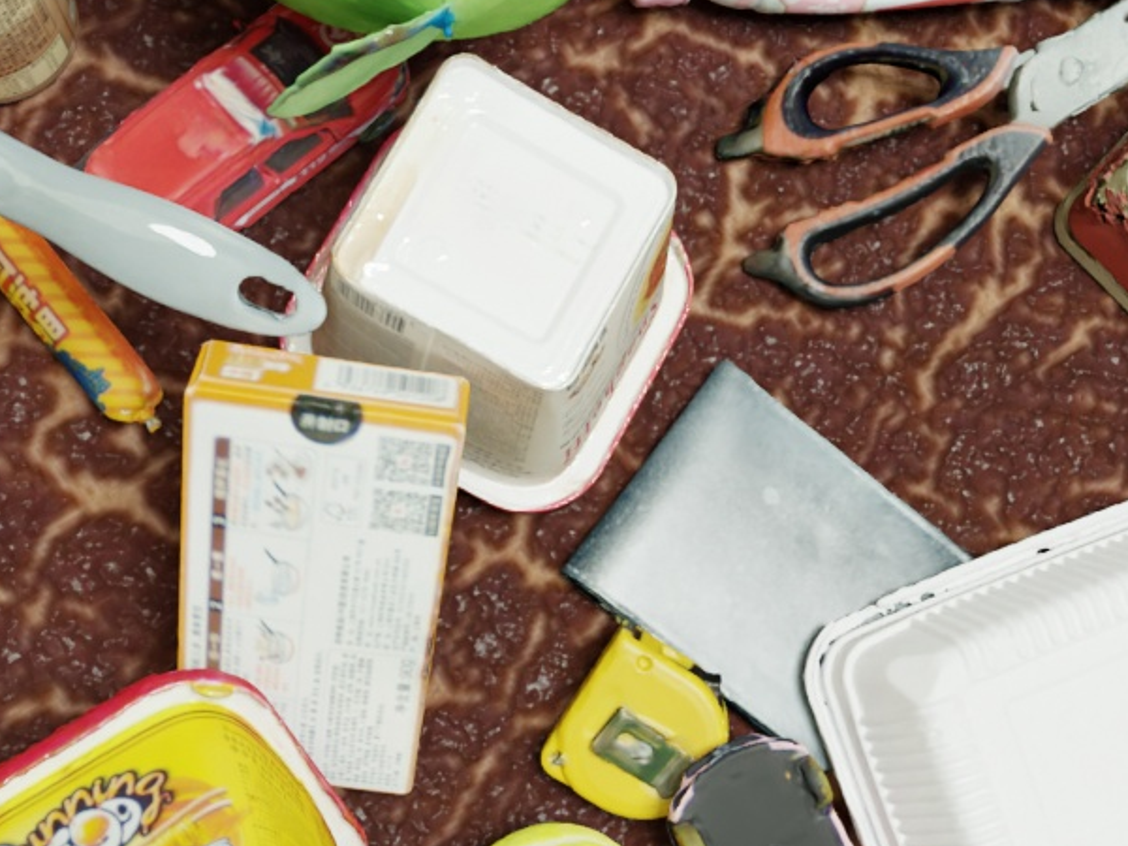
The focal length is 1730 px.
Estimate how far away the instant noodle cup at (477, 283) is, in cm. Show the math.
Edge pixels: (651, 155), (459, 486)
Real size ≈ 12.0 cm
Size in the image = √((651 − 459)² + (486 − 155)²) = 383 px
Depth = focal length × real size ÷ size in the image = 1730 × 12.0 ÷ 383 = 54.2 cm
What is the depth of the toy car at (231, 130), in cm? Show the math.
Edge pixels: (82, 164), (404, 67)
Real size ≈ 11.1 cm
Size in the image = √((404 − 82)² + (164 − 67)²) = 336 px
Depth = focal length × real size ÷ size in the image = 1730 × 11.1 ÷ 336 = 57.2 cm
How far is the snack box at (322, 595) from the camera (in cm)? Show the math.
Edge pixels: (333, 357), (336, 787)
Real size ≈ 12.9 cm
Size in the image = √((336 − 333)² + (787 − 357)²) = 430 px
Depth = focal length × real size ÷ size in the image = 1730 × 12.9 ÷ 430 = 51.9 cm
